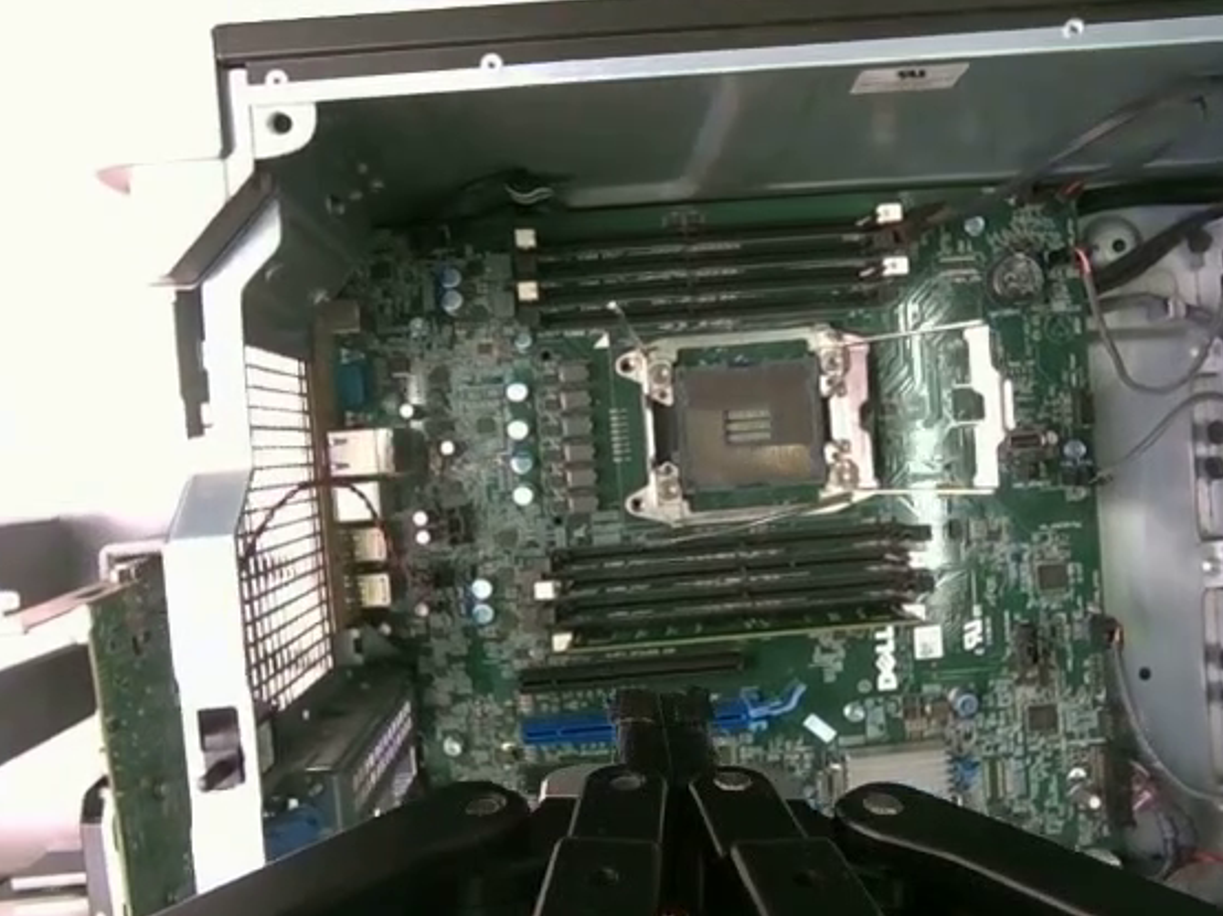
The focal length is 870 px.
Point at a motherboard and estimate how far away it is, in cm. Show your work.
Position in the image: (751, 451)
Edges: (341, 522), (1093, 522)
Apparent size = 1093 - 341 = 752 px
Physical size: about 30.5 cm
Distance from the camera = focal length * physical size / apparent size = 870 * 30.5 / 752 = 35.3 cm
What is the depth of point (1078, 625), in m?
0.359
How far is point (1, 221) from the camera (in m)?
0.365
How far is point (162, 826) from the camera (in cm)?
30.9
